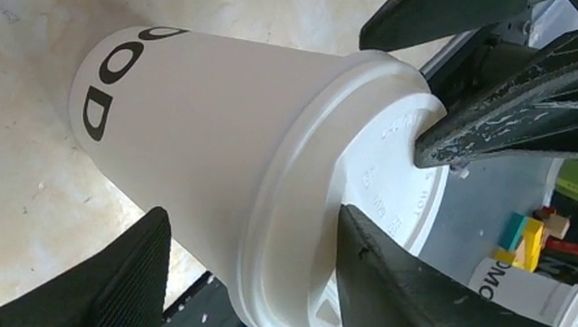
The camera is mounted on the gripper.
Under 20 cm from the camera, the cup near column 198, row 127? Return a boolean.
True
Judging from the image, how far is the cup near column 198, row 127 from the spot at column 357, row 20 in cm? Digits only.
21.1
The spot at column 60, row 196 or the spot at column 412, row 223, farther from camera?
spot at column 60, row 196
So which is further, the spot at column 386, row 129 or the spot at column 357, row 20?
spot at column 357, row 20
What is the depth value of the spot at column 427, row 210 in cm? Digits only.
19.0
How far is the spot at column 390, row 22 from where the picture was taken in cm? Digits only.
18.7
How far into the scene is the spot at column 70, row 96, counting from the camera in cm? Digits only.
20.7
Measure the straight-line distance from the spot at column 60, row 196 to the spot at column 427, row 210. (Unit: cm) Digits only.
14.2
